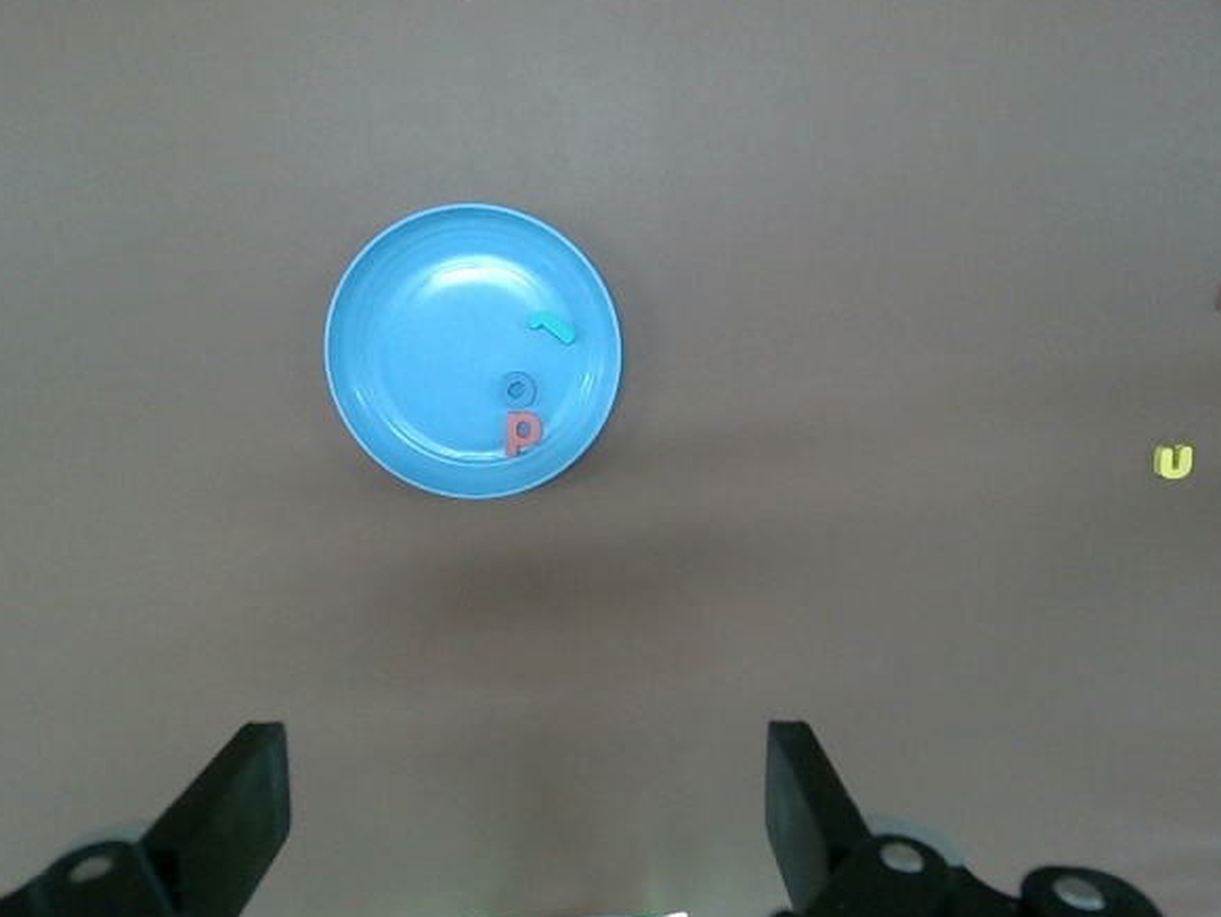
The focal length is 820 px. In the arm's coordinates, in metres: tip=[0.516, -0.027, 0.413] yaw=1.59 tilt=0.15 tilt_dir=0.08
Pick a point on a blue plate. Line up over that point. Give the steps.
Blue plate: pixel (475, 336)
Where the gripper would land: (559, 382)
Error right in the image ≈ -0.057 m
Error up in the image ≈ 0.033 m
Image right, in the arm's axes = (cos(yaw), sin(yaw)) = (cos(1.59), sin(1.59)) = (-0.019, 1.000)
Image up, in the arm's axes = (-sin(yaw), cos(yaw)) = (-1.000, -0.019)
Move = error right × image right + error up × image up = -0.057 × (-0.019, 1.000) + 0.033 × (-1.000, -0.019) = (-0.032, -0.058) m
New position = tip + move = (0.516, -0.027) + (-0.032, -0.058) = (0.484, -0.085) m
Length of the move = √((-0.032)² + (-0.058)²) = 0.066 m
Lined up already (within 0.02 m)? 0.066 ≥ 0.02, so no
